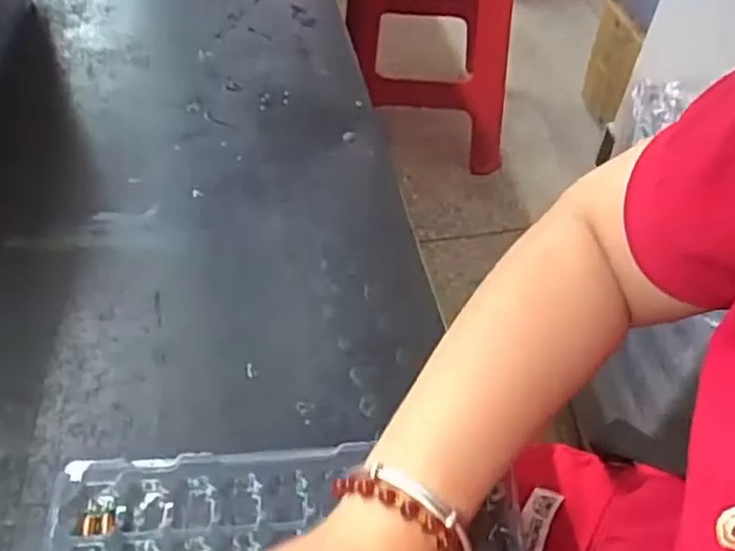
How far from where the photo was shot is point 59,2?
686 mm

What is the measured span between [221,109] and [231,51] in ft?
0.247

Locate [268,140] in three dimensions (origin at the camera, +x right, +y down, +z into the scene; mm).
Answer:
(-75, -101, 560)

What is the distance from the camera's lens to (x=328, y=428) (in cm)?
39.3

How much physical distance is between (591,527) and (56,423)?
13.68 inches

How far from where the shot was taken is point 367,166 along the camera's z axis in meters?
0.526

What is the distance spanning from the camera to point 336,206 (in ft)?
1.629

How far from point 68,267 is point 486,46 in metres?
1.076

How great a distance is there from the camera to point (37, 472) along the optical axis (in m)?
0.383

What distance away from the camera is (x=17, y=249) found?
0.487 metres

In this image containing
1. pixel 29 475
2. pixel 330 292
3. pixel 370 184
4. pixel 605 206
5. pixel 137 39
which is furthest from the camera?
pixel 137 39

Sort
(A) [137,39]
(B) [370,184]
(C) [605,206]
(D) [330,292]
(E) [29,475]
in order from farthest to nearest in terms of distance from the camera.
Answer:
(A) [137,39] → (B) [370,184] → (D) [330,292] → (E) [29,475] → (C) [605,206]

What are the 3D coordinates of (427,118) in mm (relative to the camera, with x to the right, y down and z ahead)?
(130, -328, 1547)

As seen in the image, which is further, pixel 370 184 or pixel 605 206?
pixel 370 184

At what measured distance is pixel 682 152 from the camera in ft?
0.962

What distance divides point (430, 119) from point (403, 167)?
4.56 inches

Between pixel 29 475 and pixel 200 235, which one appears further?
pixel 200 235

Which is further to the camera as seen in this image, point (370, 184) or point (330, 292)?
point (370, 184)

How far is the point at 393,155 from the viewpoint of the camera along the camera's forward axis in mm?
1551

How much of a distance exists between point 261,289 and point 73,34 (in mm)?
341

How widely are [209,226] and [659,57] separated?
1115mm

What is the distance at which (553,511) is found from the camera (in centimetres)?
48.6

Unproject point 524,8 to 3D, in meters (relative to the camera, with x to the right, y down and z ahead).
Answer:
(0.399, -0.665, 1.849)
